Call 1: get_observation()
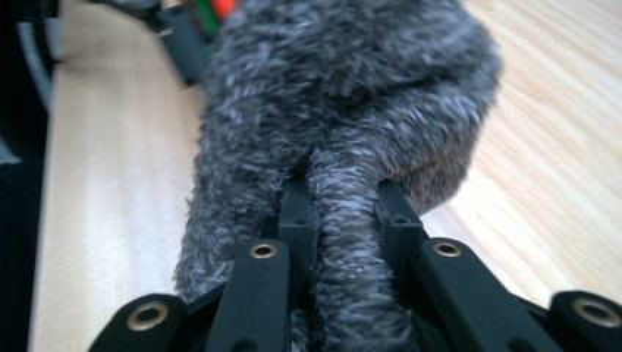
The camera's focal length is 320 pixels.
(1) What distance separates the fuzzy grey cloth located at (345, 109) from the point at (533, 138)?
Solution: 21.1 cm
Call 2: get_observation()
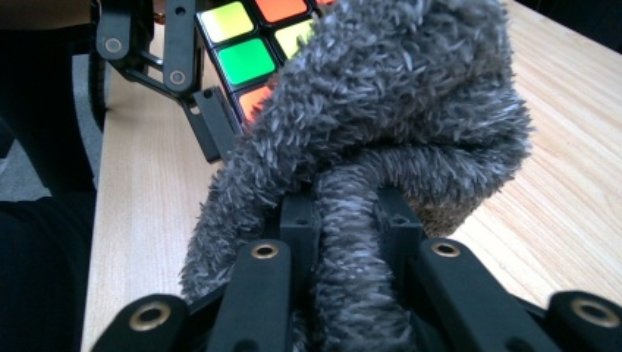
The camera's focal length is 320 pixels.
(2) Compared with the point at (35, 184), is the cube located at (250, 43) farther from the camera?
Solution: no
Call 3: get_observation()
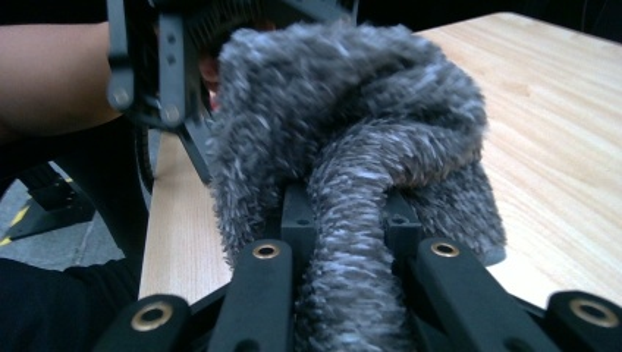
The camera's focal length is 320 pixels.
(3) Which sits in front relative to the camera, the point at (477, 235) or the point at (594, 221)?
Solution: the point at (477, 235)
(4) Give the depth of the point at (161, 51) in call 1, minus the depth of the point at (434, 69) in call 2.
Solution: 18.3 cm
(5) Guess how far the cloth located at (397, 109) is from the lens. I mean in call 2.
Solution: 9.1 cm
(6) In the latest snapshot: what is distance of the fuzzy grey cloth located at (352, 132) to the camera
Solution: 8.5 cm
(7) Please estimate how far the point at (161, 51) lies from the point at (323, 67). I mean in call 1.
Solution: 23.7 cm
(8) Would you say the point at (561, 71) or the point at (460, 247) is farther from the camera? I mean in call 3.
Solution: the point at (561, 71)
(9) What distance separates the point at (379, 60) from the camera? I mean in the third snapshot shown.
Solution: 8.1 cm
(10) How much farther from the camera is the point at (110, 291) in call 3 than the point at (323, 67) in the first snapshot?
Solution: 21.1 cm
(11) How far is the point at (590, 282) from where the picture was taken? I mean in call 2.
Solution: 19.5 cm
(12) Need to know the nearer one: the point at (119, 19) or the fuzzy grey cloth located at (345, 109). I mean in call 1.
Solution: the fuzzy grey cloth located at (345, 109)
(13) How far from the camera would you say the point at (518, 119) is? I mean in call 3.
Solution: 32.5 cm
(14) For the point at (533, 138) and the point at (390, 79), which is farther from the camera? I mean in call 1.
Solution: the point at (533, 138)
